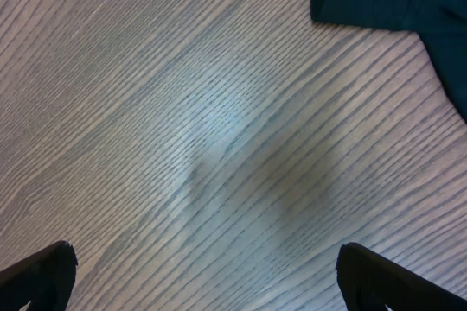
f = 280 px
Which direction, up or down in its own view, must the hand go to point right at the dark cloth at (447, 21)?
up

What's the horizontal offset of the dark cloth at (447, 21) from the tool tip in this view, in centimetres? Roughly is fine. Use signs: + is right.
+18

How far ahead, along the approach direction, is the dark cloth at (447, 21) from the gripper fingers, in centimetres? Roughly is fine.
16

